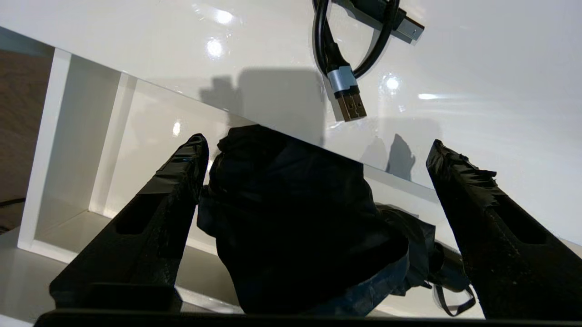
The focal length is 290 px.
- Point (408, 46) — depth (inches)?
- 5.7 inches
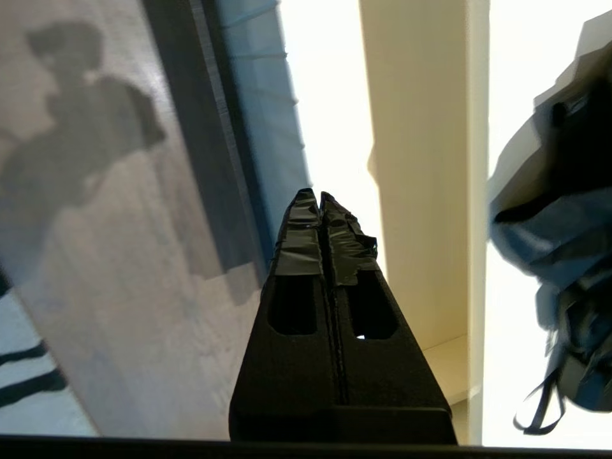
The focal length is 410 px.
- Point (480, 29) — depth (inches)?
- 8.4 inches
